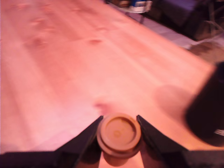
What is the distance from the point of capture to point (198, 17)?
193.5 cm

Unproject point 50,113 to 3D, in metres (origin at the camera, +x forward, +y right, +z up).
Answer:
(0.240, -0.095, -0.043)

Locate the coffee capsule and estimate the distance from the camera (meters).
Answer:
(119, 133), 0.099 meters

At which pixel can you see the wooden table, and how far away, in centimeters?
(69, 69), 32.3 centimeters

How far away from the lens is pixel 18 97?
25.5cm

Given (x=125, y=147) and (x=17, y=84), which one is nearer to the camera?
(x=125, y=147)

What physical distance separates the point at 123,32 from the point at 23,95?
34.3 centimetres

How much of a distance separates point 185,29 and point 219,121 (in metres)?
2.247

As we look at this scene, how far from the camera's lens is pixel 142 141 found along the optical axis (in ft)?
0.331

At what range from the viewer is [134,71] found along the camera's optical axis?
13.67 inches

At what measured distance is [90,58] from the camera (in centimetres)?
36.2

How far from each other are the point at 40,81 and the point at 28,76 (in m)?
0.024

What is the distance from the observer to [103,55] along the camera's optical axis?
1.245 feet

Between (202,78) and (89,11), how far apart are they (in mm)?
449

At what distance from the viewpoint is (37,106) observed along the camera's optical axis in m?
0.247

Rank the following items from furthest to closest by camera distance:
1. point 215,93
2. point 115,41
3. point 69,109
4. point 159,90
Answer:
point 115,41
point 159,90
point 69,109
point 215,93

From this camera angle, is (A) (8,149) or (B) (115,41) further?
(B) (115,41)

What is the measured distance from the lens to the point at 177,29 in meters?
2.208

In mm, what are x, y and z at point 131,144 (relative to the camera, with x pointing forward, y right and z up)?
(92, 11, -34)
